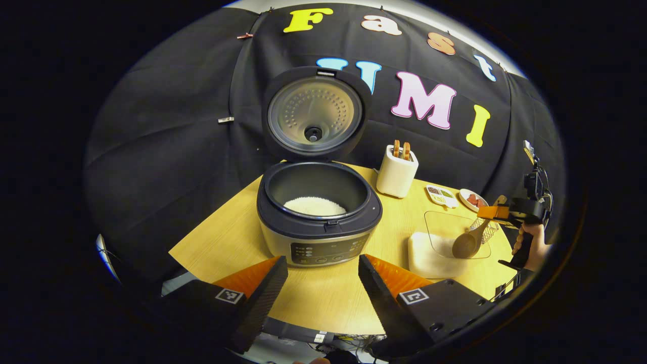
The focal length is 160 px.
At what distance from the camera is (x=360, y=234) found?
0.239m

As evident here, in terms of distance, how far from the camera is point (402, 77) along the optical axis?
1.848ft

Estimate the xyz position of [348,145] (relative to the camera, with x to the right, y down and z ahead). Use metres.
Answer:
(0.058, -0.110, 0.384)

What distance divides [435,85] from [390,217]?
79.3cm

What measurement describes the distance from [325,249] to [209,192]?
2.715 ft

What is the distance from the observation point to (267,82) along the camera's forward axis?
67.2cm

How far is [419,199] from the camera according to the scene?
0.576 meters

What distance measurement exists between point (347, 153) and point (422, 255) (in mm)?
348

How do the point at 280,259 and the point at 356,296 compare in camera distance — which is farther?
the point at 356,296

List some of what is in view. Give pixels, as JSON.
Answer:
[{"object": "spoon", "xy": [467, 242]}, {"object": "clear rectangular rice container", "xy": [434, 253]}]

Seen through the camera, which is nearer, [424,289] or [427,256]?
[424,289]

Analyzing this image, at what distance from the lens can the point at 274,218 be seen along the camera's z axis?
9.23 inches

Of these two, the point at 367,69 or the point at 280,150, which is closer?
the point at 280,150

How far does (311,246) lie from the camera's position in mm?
226

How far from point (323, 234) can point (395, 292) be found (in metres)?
0.154

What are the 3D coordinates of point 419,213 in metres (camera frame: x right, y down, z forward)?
(0.338, 0.118, 0.496)

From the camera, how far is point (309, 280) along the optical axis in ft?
0.876

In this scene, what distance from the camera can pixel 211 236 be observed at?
317 millimetres
